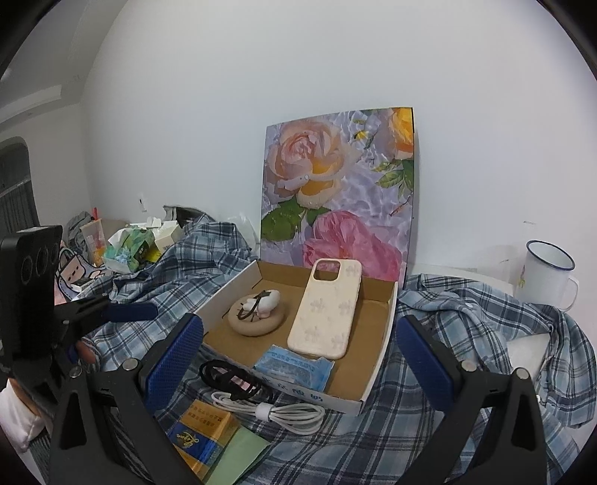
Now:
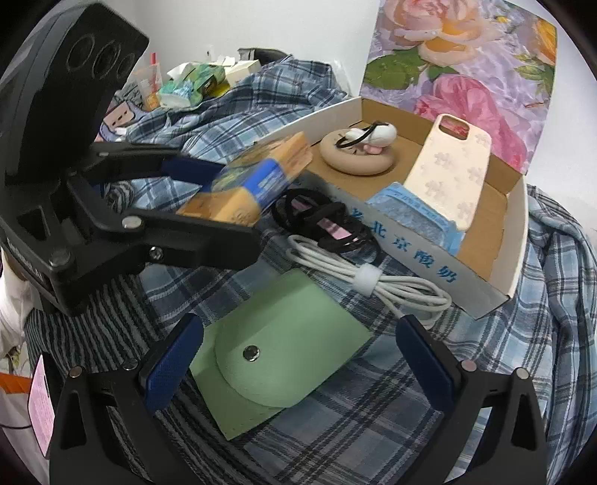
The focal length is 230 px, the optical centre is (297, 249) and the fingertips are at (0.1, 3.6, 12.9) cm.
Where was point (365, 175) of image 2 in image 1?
[261, 335]
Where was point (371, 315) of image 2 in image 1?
[274, 431]
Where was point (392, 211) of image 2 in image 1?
[271, 368]
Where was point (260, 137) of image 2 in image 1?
[187, 309]
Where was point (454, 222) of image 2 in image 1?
[323, 359]
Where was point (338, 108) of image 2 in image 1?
[239, 278]
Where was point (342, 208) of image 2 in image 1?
[242, 371]
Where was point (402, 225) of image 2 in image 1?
[275, 378]
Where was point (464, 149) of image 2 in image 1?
[335, 288]
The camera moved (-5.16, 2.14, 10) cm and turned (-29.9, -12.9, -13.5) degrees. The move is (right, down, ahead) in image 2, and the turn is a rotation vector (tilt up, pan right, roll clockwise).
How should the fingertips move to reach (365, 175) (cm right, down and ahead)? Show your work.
Match in image 1: (261, 335)
Lens distortion: too large to triangulate
Estimated depth ≈ 21.5 cm
Right of the camera ≈ 6.7 cm
Down from the camera ≈ -7.4 cm
From the fingertips = (right, down, depth) - fingertips = (6.7, -7.4, 21.5) - (0.1, 3.6, 12.9) = (6.6, -11.0, 8.6) cm
Would the fingertips close on that exact spot? no
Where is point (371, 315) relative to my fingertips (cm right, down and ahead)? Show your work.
Match in image 1: (274, 431)
Lens distortion: too large to triangulate
Estimated depth ≈ 13.6 cm
Right of the camera ≈ 4.7 cm
Down from the camera ≈ 4.2 cm
From the fingertips = (right, down, depth) - fingertips = (4.7, 4.2, 13.6) - (0.1, 3.6, 12.9) = (4.6, 0.6, 0.7) cm
Would the fingertips close on that exact spot? maybe
